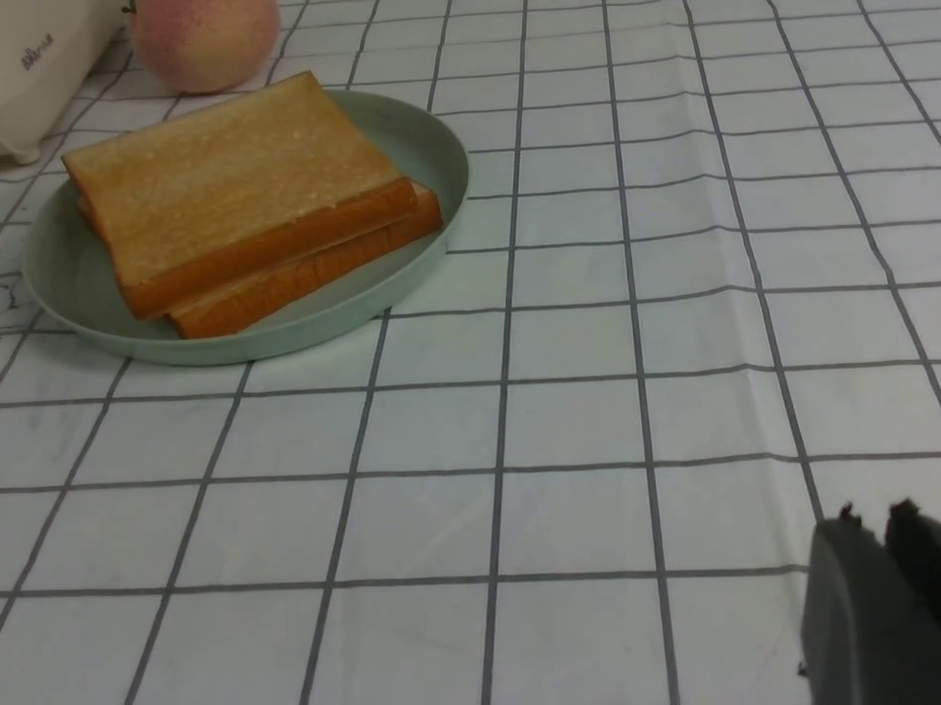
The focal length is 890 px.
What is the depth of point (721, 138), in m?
0.41
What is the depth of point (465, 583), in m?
0.25
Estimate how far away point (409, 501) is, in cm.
27.4
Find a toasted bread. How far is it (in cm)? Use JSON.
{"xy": [231, 186], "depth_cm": 34.9}
